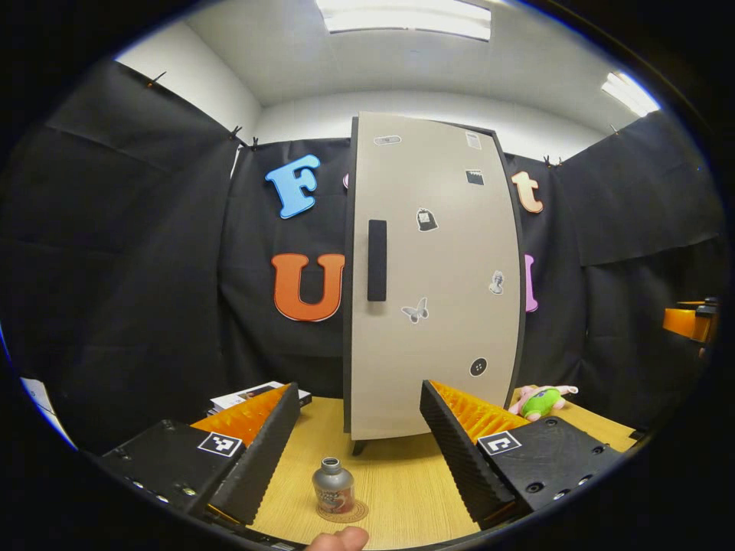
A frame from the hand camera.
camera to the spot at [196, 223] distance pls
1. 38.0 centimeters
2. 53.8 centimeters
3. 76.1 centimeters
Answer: 3.
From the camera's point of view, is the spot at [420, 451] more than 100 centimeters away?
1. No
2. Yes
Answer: 1.
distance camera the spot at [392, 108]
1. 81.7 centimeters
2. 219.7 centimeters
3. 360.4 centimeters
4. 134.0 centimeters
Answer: 4.
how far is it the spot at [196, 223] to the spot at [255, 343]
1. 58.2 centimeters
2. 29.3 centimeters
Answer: 1.
